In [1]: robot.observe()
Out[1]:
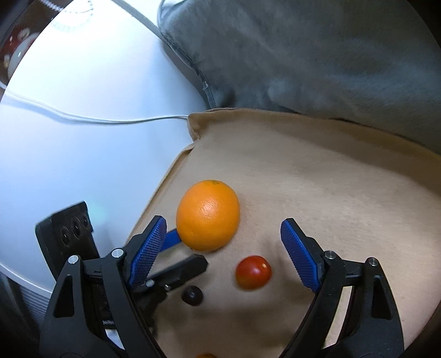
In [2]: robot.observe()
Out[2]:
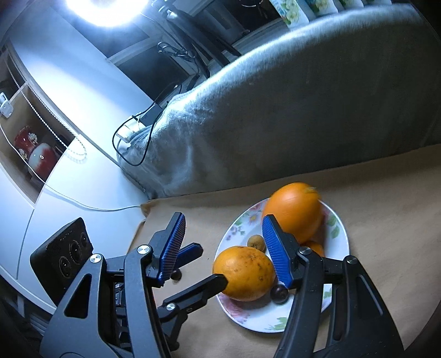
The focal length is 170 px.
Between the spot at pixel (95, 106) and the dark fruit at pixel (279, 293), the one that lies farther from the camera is the spot at pixel (95, 106).
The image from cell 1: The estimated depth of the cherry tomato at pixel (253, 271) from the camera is 12.0 cm.
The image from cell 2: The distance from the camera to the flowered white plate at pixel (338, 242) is 13.5 cm.
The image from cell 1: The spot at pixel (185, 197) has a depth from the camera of 16.4 cm.
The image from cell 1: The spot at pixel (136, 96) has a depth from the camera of 21.9 cm.
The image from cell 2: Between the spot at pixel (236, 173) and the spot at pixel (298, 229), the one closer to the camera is the spot at pixel (298, 229).
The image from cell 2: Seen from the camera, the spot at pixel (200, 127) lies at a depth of 21.8 cm.
